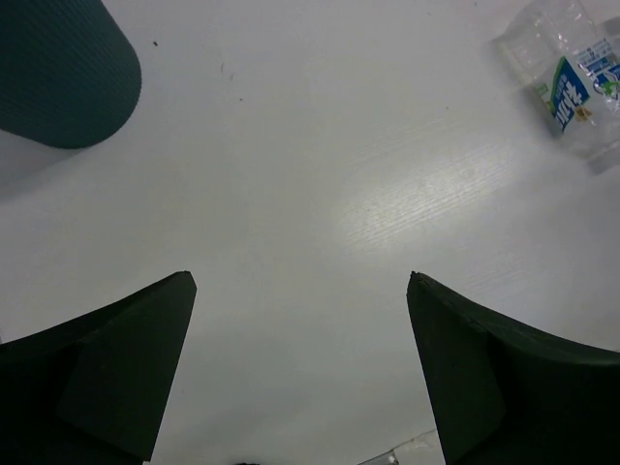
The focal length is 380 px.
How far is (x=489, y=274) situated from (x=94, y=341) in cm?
42.0

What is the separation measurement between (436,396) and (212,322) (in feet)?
1.126

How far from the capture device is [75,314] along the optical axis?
425 millimetres

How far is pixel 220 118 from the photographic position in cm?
44.7

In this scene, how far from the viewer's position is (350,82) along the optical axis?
0.450 metres

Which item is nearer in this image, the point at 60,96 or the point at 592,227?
the point at 60,96

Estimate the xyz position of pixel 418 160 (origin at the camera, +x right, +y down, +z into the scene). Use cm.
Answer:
(12.1, -8.4, 43.9)

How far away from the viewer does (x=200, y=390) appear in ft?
1.359

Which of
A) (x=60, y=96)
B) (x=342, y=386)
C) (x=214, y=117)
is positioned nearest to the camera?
(x=60, y=96)

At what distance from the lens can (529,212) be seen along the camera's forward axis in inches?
16.97

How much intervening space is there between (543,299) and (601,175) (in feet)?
0.526

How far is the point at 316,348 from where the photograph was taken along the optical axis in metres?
0.418

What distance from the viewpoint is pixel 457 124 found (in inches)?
17.44

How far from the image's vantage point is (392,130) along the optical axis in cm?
44.3

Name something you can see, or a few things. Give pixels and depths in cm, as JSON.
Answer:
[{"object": "teal bin", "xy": [58, 68], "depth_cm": 31.3}]

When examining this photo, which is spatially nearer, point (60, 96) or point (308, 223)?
point (60, 96)

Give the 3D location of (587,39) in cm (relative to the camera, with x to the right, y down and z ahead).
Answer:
(28.6, -20.2, 39.3)

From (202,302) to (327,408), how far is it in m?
0.180
